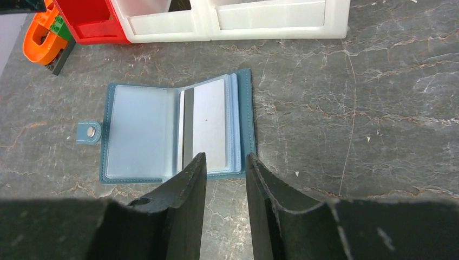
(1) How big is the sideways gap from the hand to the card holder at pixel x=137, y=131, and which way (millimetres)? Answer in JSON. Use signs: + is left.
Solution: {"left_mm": 88}
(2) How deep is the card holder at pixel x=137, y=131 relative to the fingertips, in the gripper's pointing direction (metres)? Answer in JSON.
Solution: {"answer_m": 0.063}
